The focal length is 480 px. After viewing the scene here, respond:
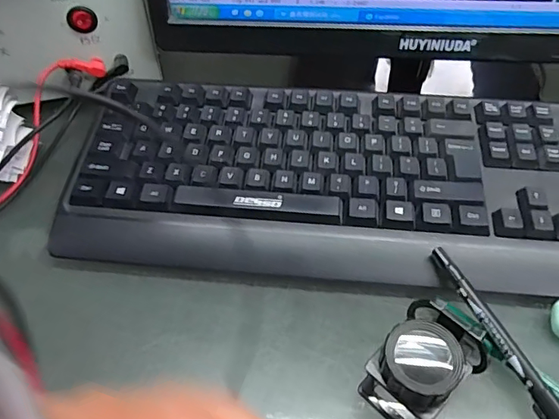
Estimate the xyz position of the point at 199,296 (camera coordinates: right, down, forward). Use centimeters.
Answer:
(-5.2, 5.7, 31.4)

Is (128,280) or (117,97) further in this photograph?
(117,97)

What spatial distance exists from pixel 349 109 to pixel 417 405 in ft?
0.734

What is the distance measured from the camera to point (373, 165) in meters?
0.339

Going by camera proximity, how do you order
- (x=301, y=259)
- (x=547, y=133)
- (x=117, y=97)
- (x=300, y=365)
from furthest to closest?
(x=117, y=97), (x=547, y=133), (x=301, y=259), (x=300, y=365)

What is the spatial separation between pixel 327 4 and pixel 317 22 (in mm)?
15

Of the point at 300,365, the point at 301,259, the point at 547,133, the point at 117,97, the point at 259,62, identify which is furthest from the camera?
the point at 259,62

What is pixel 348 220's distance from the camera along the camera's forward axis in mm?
319

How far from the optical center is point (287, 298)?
1.026ft

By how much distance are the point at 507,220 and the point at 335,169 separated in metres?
0.118

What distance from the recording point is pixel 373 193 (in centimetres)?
32.7

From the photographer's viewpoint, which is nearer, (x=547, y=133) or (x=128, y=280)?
(x=128, y=280)

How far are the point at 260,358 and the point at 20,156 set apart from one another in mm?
255

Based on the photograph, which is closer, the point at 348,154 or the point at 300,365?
the point at 300,365

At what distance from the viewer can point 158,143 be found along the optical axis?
1.179ft

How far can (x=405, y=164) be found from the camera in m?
0.339

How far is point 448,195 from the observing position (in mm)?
325

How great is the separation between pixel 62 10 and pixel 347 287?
305 mm

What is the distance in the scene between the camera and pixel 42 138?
40.0cm

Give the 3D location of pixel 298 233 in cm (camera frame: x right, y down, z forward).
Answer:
(1.2, 1.6, 31.8)

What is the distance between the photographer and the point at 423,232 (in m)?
0.317

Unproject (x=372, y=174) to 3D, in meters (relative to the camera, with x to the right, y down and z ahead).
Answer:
(0.065, -0.024, 0.335)

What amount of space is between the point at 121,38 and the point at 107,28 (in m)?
0.013
